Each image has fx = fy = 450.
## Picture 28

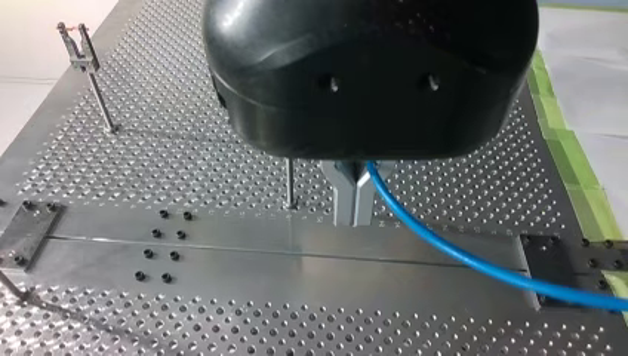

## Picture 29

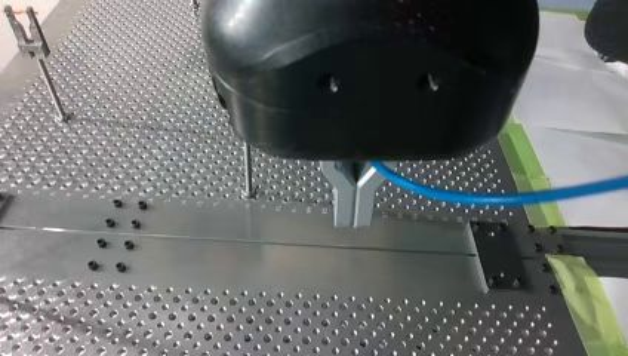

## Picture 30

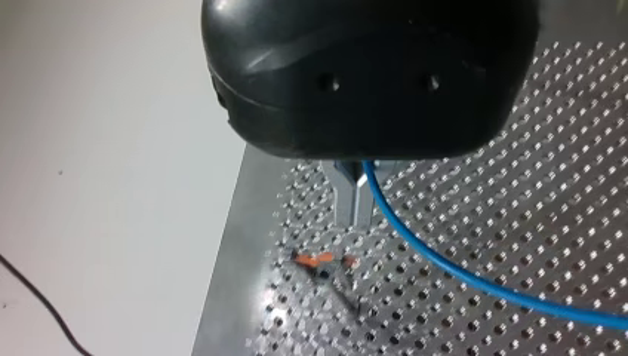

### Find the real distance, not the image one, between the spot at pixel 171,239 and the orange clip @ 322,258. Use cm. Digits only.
16.2

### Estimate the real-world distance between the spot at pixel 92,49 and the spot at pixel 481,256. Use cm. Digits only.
55.0

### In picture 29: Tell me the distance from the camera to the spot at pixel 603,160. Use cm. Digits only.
70.3

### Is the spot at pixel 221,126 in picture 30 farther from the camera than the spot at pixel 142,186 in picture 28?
nope

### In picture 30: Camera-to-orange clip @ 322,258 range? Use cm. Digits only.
41.5

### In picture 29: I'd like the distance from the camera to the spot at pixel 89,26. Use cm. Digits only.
82.4

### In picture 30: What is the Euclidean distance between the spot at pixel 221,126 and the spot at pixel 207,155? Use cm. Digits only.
3.7

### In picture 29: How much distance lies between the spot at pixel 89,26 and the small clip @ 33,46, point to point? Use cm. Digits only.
29.6

